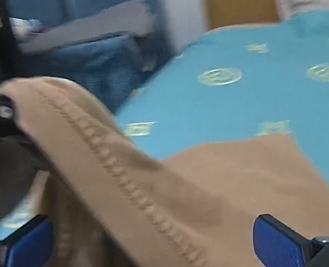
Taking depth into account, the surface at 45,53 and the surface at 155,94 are twenty-two inches apart.
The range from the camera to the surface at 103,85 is forty-three inches.
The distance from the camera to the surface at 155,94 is twenty-eight inches.
